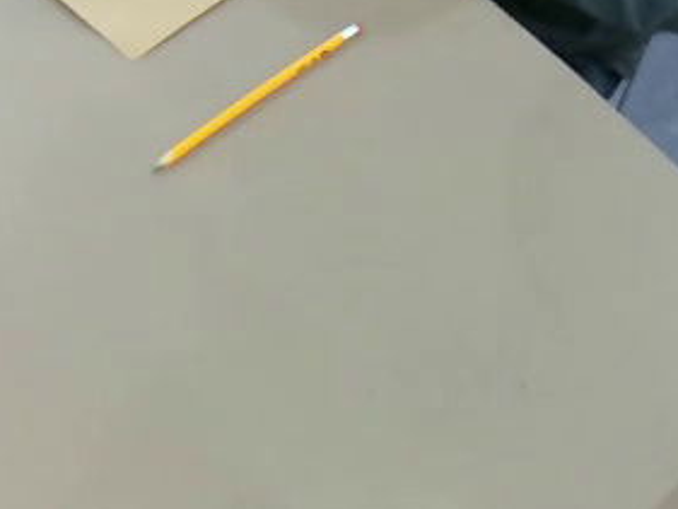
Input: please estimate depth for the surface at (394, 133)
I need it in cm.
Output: About 57.7 cm from the camera.
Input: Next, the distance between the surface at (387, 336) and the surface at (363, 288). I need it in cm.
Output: Best guess: 3.4 cm.
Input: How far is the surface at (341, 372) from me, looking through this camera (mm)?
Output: About 494 mm.
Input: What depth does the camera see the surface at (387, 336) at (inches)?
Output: The surface at (387, 336) sits about 19.9 in away.
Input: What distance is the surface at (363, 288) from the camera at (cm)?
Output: It's 52.0 cm away.
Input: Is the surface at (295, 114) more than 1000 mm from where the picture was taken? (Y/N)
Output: N.
